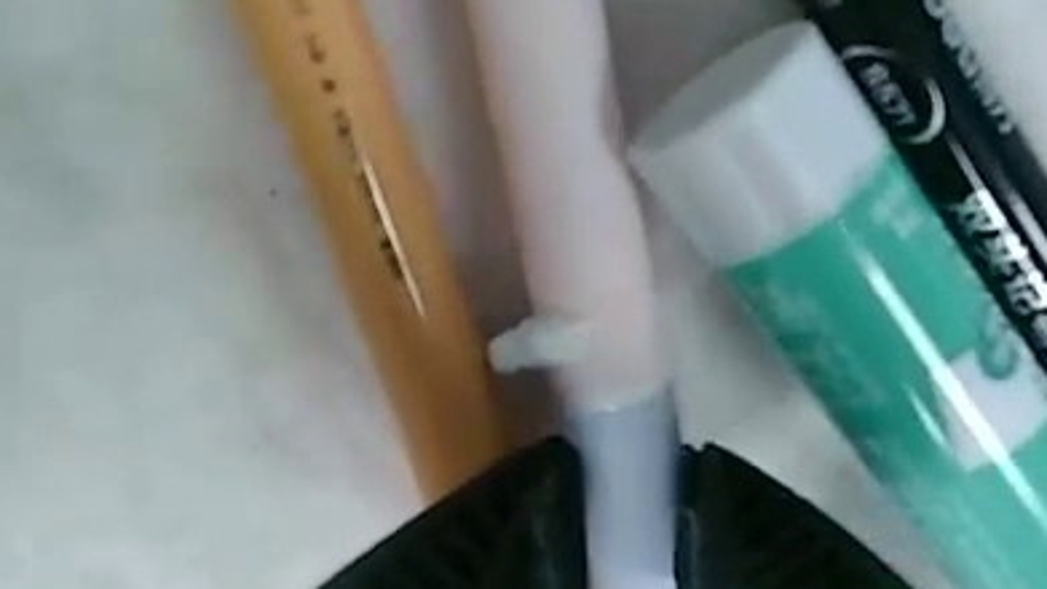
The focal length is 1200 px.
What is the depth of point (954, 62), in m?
0.124
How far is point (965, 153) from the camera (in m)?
0.127
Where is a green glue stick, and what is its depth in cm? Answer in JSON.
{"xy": [767, 159], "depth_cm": 11.4}
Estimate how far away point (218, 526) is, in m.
0.145
